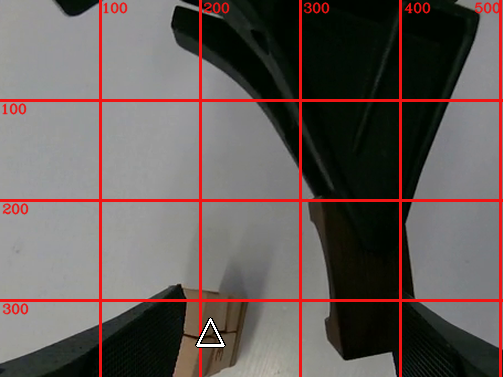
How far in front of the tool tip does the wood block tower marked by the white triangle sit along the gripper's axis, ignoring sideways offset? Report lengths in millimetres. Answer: 68
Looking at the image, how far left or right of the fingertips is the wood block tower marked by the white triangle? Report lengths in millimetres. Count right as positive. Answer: -61
